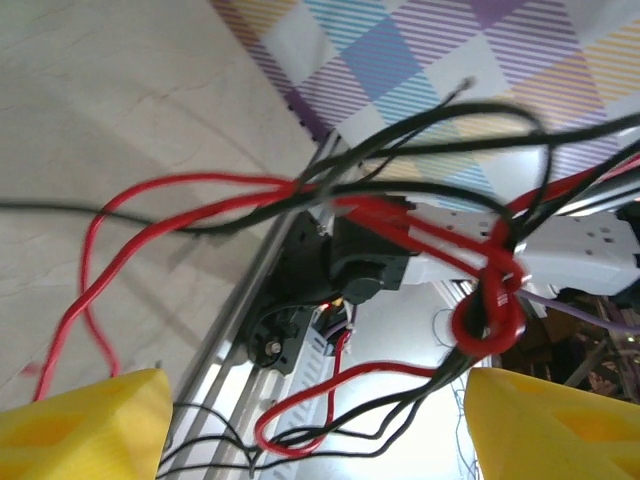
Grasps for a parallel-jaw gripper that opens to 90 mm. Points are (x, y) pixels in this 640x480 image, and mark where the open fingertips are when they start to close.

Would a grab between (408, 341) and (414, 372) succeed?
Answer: No

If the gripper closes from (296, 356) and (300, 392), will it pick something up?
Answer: No

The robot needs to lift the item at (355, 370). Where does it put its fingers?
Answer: [[338, 355], [345, 390]]

